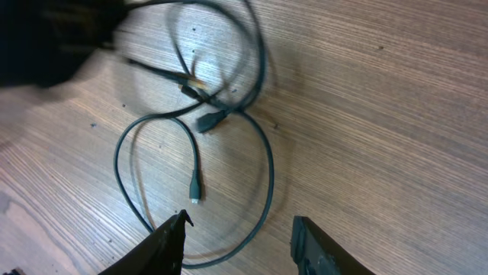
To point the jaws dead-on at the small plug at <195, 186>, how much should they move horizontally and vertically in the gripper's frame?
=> 6.3 centimetres left / 12.7 centimetres down
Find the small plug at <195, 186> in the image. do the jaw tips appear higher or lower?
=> lower
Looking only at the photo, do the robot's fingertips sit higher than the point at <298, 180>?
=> no
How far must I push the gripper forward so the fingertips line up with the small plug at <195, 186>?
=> 20.4 centimetres
